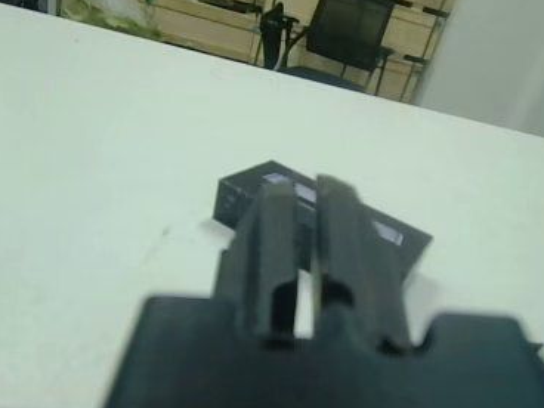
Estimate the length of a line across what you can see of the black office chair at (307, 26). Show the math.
Actual size: about 60.1 cm
Opposite edges: (262, 16), (380, 44)
Apparent size = sqrt((380 - 262)^2 + (44 - 16)^2) = 121 px
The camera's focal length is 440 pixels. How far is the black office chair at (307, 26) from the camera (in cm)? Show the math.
Distance from the camera = focal length * actual size / apparent size = 440 * 60.1 / 121 = 218.5 cm
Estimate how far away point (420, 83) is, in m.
2.662
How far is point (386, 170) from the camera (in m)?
0.388
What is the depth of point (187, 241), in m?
0.221
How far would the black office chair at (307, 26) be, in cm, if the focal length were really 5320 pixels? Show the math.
Distance from the camera = focal length * actual size / apparent size = 5320 * 60.1 / 121 = 2642.4 cm
